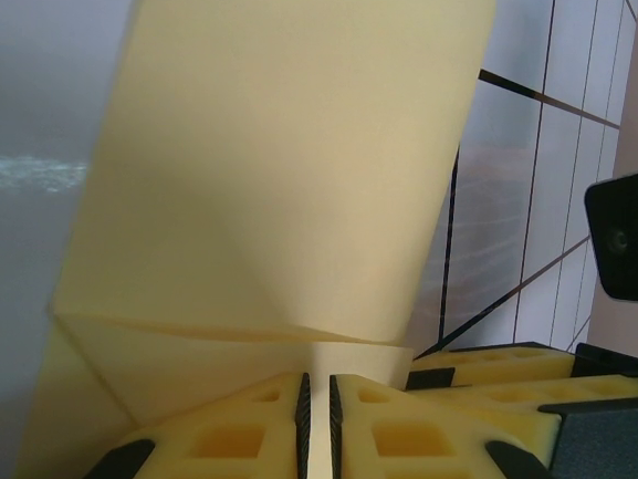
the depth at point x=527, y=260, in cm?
24.5 centimeters

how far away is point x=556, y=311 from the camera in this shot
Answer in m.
0.331 meters

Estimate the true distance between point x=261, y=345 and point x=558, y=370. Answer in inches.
3.9 inches

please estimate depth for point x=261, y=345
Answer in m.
0.089 meters

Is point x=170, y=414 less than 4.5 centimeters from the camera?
no

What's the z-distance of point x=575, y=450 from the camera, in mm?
91 millimeters

